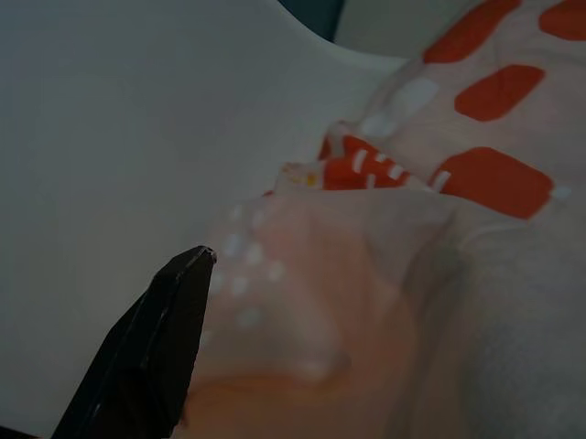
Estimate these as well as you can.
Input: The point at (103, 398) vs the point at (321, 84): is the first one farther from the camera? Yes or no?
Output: no
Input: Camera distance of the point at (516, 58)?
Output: 10.0 in
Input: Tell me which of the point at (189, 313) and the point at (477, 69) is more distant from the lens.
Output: the point at (477, 69)
